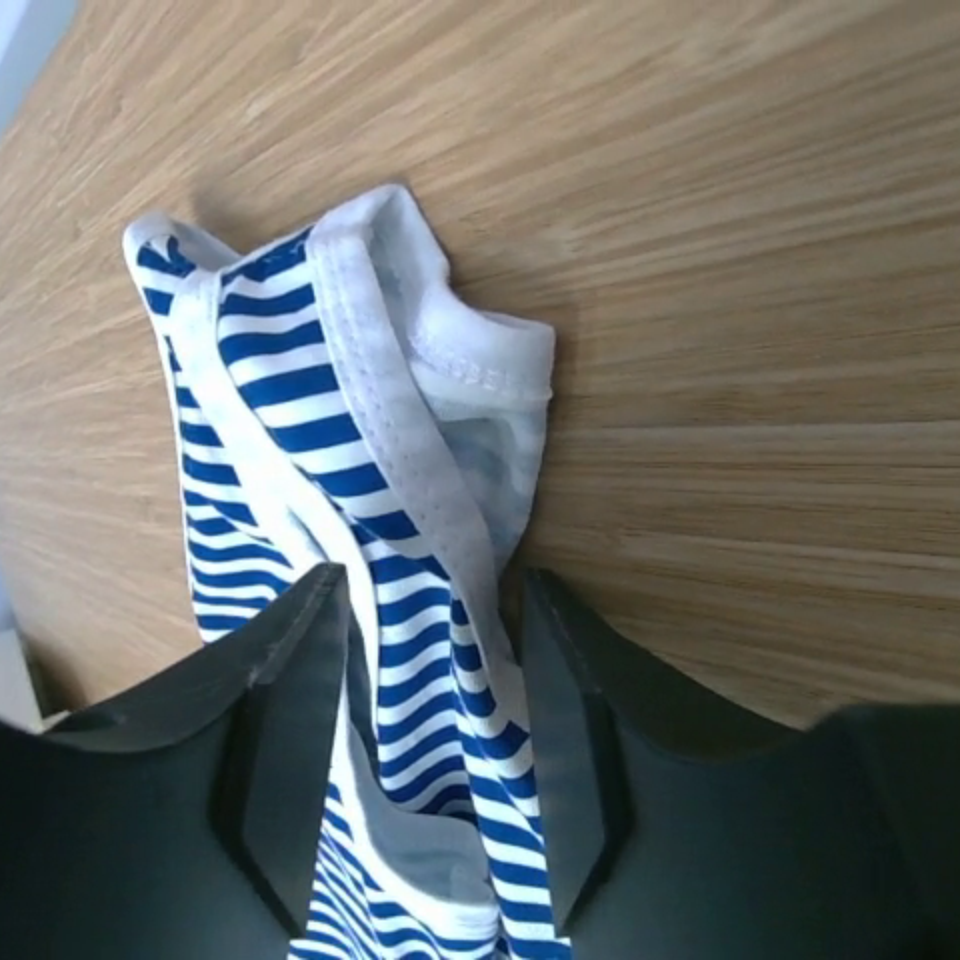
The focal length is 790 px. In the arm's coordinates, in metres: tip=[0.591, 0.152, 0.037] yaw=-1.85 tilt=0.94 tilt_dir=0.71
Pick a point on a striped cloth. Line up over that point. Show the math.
Striped cloth: at (311, 445)
Where the gripper would land: (430, 573)
Error right in the picture ≈ -0.015 m
Error up in the picture ≈ 0.026 m
Picture right, in the arm's axes = (cos(yaw), sin(yaw)) = (cos(-1.85), sin(-1.85)) = (-0.276, -0.961)
Picture up, in the arm's axes = (-sin(yaw), cos(yaw)) = (0.961, -0.276)
Move = error right * picture right + error up * picture up = -0.015 * (-0.276, -0.961) + 0.026 * (0.961, -0.276) = (0.029, 0.007) m
Target = tip + move = (0.591, 0.152) + (0.029, 0.007) = (0.620, 0.159) m
Length of the move = sqrt(0.029^2 + 0.007^2) = 0.030 m
Lined up already (within 0.02 m)? 0.030 >= 0.02, so no
